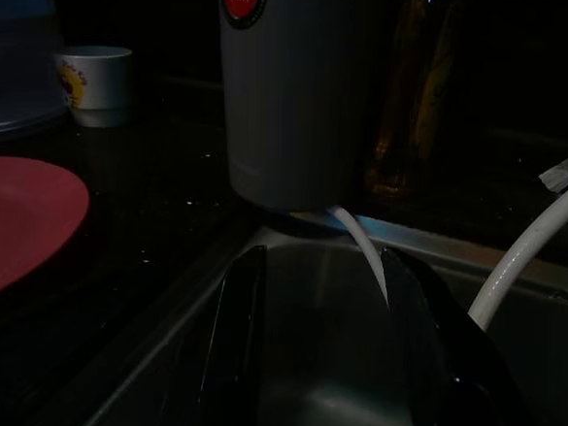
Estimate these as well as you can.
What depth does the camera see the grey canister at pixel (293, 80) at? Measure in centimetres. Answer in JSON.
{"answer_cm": 26.9}

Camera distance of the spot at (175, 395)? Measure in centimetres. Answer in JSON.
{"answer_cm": 6.3}

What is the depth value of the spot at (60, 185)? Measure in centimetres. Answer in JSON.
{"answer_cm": 30.5}

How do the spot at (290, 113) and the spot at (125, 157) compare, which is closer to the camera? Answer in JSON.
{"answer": "spot at (290, 113)"}

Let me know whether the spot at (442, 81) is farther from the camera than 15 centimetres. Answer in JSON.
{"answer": true}

